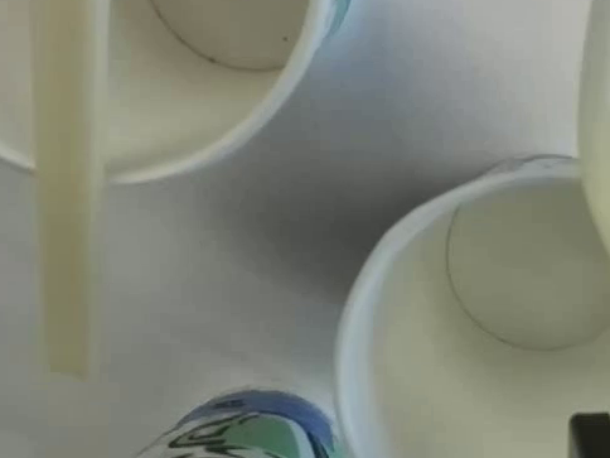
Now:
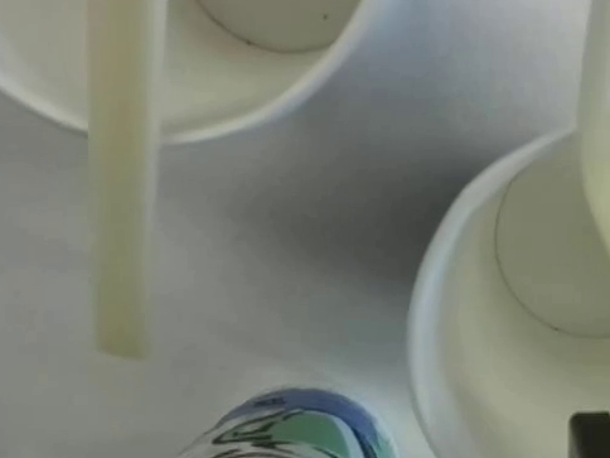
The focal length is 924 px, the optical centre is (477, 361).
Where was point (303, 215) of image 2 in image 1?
[264, 224]
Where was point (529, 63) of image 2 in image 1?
[483, 86]
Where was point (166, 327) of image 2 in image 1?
[133, 327]
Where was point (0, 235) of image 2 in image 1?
out of view
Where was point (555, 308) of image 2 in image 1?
[502, 321]
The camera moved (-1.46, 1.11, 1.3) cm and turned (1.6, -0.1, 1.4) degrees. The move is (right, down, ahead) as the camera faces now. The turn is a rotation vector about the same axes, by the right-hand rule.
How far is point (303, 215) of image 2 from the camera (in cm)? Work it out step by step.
In image 1: (264, 224)
Lens distortion: small
With the camera's turn undone = (264, 224) rotated by (-1.6, 0.1, -1.4) degrees = (264, 256)
Disparity in y = 256 - 215 = 41 px
Pixels from centre = 256 - 361 = -105 px
Depth = (focal length · move down - pixels from centre · move ahead) / disparity = (924 · 1.11 - (-105) · 1.3) / 41 = (1025.64 - (-136.5)) / 41 = 1162.14 / 41 = 28.3 cm
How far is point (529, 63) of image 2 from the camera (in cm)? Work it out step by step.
In image 1: (483, 86)
Lens distortion: small
With the camera's turn undone = (483, 86) rotated by (-1.6, 0.1, -1.4) degrees = (478, 114)
Disparity in x = 478 - 529 = -51 px
Pixels from centre = 478 - 477 = 1 px
Depth = (focal length · move right - pixels from centre · move ahead) / disparity = (924 · (-1.46) - 1 · 1.3) / (-51) = (-1349.04 - 1.3) / (-51) = -1350.34 / (-51) = 26.5 cm
